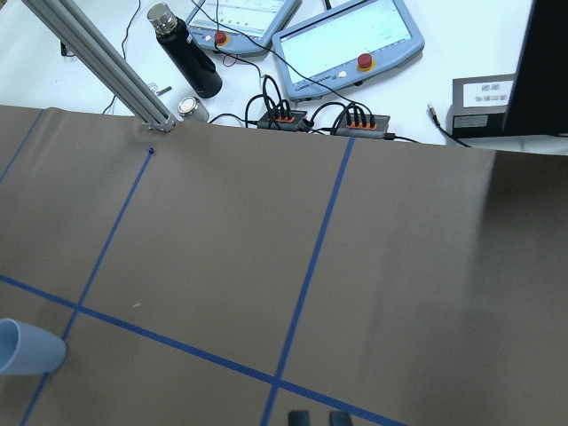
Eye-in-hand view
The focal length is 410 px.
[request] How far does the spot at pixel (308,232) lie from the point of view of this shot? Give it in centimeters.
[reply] 63.9
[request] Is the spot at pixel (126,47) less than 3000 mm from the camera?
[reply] Yes.
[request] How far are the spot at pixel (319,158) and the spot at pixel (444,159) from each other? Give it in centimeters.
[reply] 19.5
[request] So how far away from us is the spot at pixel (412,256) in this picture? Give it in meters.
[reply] 0.570
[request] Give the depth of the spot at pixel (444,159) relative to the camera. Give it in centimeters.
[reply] 61.8
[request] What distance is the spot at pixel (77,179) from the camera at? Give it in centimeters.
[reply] 86.4
